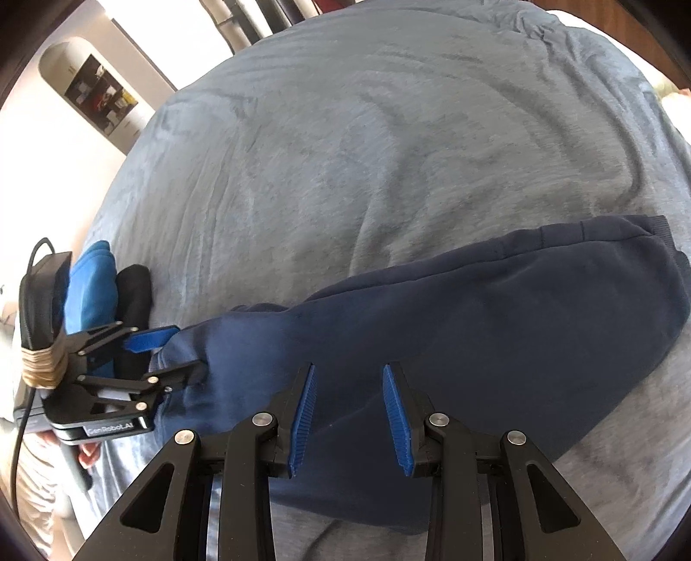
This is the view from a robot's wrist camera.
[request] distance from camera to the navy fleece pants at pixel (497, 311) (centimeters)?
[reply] 14.1 cm
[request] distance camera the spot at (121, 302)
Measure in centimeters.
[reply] 23.2 cm
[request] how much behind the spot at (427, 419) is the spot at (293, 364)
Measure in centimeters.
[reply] 8.0 cm
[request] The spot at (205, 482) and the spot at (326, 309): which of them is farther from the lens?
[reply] the spot at (326, 309)
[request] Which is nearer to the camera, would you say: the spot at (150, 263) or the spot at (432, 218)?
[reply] the spot at (432, 218)
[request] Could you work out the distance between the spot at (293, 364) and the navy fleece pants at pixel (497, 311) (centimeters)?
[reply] 12.6 cm
